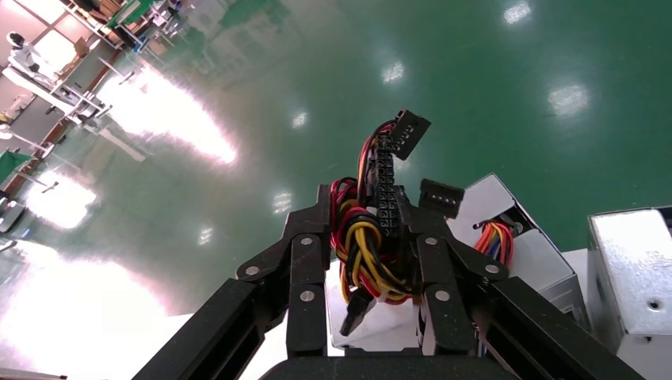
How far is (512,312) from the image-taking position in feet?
0.272

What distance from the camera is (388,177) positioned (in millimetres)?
148

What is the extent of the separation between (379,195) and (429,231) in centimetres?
3.2

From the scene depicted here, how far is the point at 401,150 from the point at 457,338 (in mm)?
107

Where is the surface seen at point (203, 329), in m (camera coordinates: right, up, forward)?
(-0.030, -0.030, 0.075)

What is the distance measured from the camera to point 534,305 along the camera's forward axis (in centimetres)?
8.2

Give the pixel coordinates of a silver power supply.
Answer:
(381, 321)

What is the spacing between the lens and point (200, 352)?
2.76 inches

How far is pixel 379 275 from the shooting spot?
116 millimetres

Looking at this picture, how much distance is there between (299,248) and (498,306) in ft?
0.183

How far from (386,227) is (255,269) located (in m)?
0.052

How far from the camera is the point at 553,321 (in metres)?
0.077

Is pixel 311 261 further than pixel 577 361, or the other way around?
pixel 311 261

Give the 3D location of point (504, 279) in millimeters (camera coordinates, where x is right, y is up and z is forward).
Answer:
(45, -23, 92)

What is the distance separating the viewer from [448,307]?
0.266ft

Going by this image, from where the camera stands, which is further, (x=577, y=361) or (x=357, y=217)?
(x=357, y=217)

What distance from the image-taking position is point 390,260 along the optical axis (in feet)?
0.414
